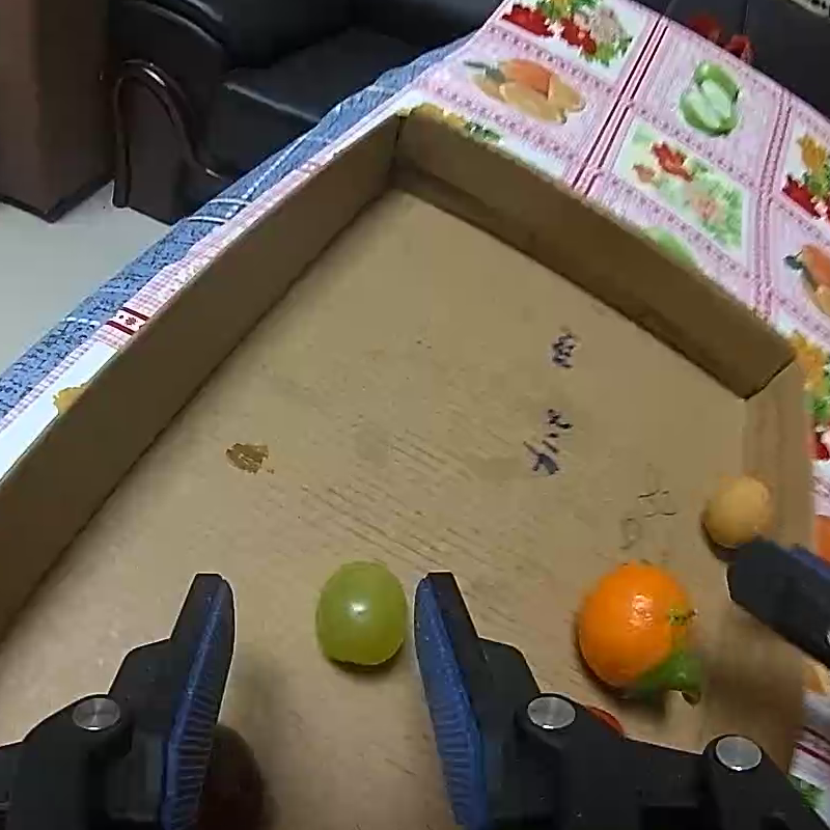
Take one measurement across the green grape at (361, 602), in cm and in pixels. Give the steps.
Physical size ≈ 2.6 cm
Edge pixels: (361, 561), (361, 664)
Size in pixels = 664 - 561 = 103 px
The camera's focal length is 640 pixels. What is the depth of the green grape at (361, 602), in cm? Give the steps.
Depth = focal length · physical size / size in pixels = 640 · 2.6 / 103 = 16.2 cm
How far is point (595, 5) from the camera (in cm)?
39.5
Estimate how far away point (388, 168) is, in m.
0.260
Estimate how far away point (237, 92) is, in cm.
104.8
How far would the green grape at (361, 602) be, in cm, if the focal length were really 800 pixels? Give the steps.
Depth = focal length · physical size / size in pixels = 800 · 2.6 / 103 = 20.2 cm
